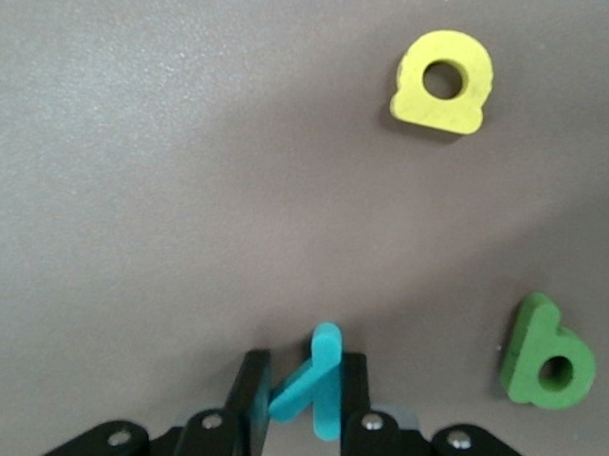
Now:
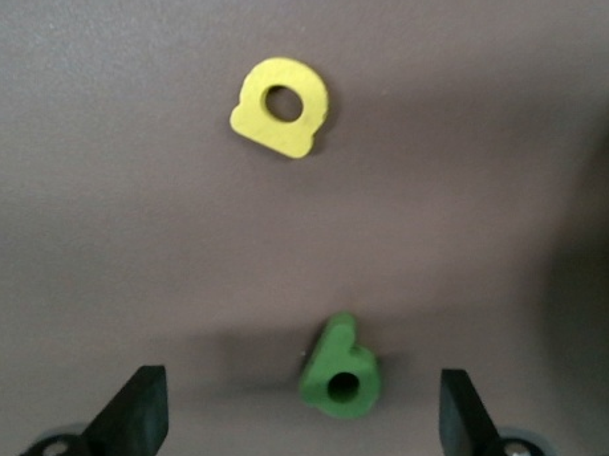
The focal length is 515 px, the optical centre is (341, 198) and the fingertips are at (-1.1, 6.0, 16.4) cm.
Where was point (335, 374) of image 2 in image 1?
[544, 360]
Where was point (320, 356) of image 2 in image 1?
[525, 344]
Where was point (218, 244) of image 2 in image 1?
[390, 248]
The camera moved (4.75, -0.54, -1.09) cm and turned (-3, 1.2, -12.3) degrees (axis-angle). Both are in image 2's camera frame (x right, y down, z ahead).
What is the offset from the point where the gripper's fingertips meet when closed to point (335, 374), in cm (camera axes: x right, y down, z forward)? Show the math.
In image 1: (544, 360)
Lens distortion: small
Without the rotation = (544, 360) rotated by (3, -1.2, 12.3) degrees = (493, 367)
Shift in x = 493 − 335 = 158 px
Pixels from centre = 493 − 341 = 152 px
Depth = (focal length × move right − pixels from centre × move ahead) / shift = (515 × 4.75 − 152 × (-1.09)) / 158 = (2446.25 − (-165.68)) / 158 = 2611.93 / 158 = 16.5 cm
Right of the camera = (x − centre x) × depth / focal length = (335 − 341) × 16.5 / 515 = -0.2 cm
Down from the camera = (y − centre y) × depth / focal length = (374 − 198) × 16.5 / 515 = 5.6 cm
Offset = (right, down, depth) − fingertips = (-0.2, 5.6, 16.5) − (-1.1, 6.0, 16.4) = (0.9, -0.4, 0.1) cm
Would closing now pinch that exact spot? yes
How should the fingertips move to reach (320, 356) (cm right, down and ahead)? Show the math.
In image 1: (525, 344)
Lens distortion: small
Without the rotation = (525, 344) rotated by (3, -1.2, 12.3) degrees = (479, 348)
Shift in x = 479 − 320 = 159 px
Pixels from centre = 479 − 341 = 138 px
Depth = (focal length × move right − pixels from centre × move ahead) / shift = (515 × 4.75 − 138 × (-1.09)) / 159 = (2446.25 − (-150.42)) / 159 = 2596.67 / 159 = 16.3 cm
Right of the camera = (x − centre x) × depth / focal length = (320 − 341) × 16.3 / 515 = -0.7 cm
Down from the camera = (y − centre y) × depth / focal length = (356 − 198) × 16.3 / 515 = 5.0 cm
Offset = (right, down, depth) − fingertips = (-0.7, 5.0, 16.3) − (-1.1, 6.0, 16.4) = (0.4, -1.0, -0.1) cm
Would closing now pinch that exact spot? yes
